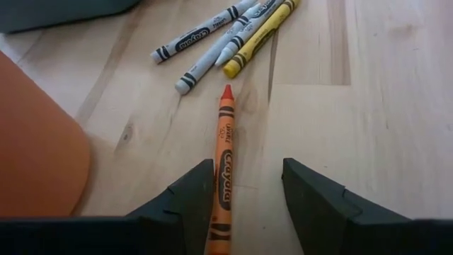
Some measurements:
Q: Give the vertical distance between the gripper's pointing direction and the orange wax crayon located at x=219, y=241 in the hand-mounted camera view. A rough figure will do.
A: 24 mm down
Q: Give the vertical distance between the gripper's pointing direction and the yellow crayon located at x=248, y=52 in the hand-mounted camera view. A rough figure will do.
A: 52 mm up
Q: Give the vertical distance between the gripper's pointing direction and the teal bin located at x=25, y=14 in the hand-mounted camera view. A rough figure will do.
A: 83 mm up
Q: Determine whether the teal bin located at x=25, y=14 is positioned to the right of the gripper in the frame. True or false?
A: false
